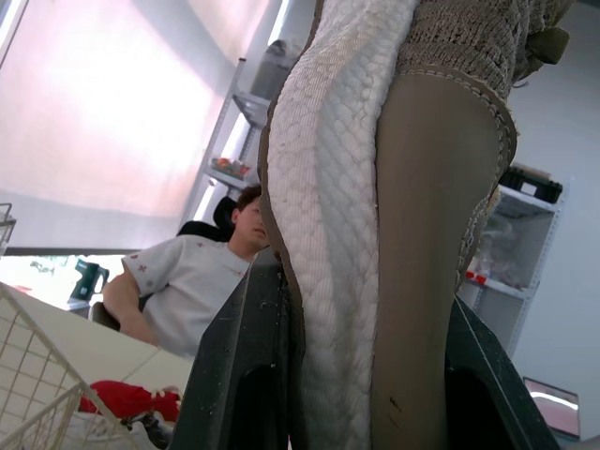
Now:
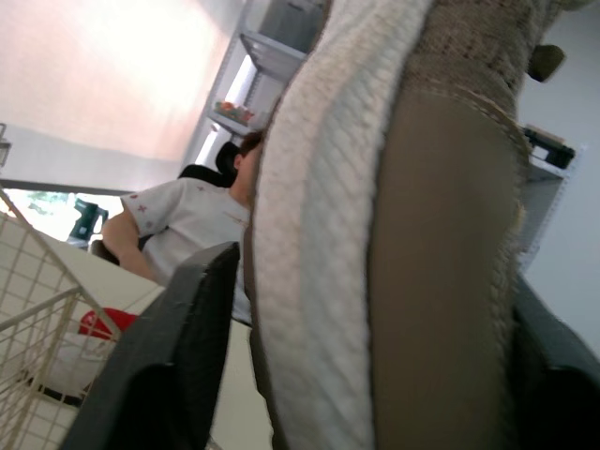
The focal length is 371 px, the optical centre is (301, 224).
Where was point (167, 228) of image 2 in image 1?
[167, 285]
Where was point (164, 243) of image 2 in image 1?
[165, 301]
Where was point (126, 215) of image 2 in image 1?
[126, 275]
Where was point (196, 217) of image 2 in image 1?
[196, 273]
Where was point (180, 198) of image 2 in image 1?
[180, 255]
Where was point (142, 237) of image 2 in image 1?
[143, 297]
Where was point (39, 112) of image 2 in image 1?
[43, 181]
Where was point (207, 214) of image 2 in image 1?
[207, 269]
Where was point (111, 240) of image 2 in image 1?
[111, 302]
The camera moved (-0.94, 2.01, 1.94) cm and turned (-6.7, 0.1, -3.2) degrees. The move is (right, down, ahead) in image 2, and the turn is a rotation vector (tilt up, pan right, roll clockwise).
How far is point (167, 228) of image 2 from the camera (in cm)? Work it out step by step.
Match in image 1: (167, 285)
Lens distortion: small
Without the rotation = (167, 285) rotated by (6.7, -0.1, 3.2) degrees = (166, 234)
Disparity in y = 234 - 228 = 6 px, too small to triangulate
Estimated depth ≈ 111.4 cm
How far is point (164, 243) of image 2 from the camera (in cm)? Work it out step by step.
Match in image 1: (165, 301)
Lens distortion: small
Without the rotation = (165, 301) rotated by (6.7, -0.1, 3.2) degrees = (164, 249)
Disparity in y = 249 - 243 = 6 px, too small to triangulate
Estimated depth ≈ 105.9 cm
